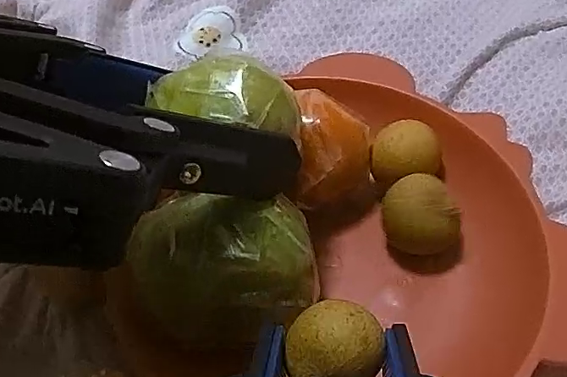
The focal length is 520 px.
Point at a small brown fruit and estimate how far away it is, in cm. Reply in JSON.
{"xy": [335, 346], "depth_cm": 10.7}
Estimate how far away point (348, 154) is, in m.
0.171
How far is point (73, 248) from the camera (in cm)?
7.6
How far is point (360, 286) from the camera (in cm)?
16.3
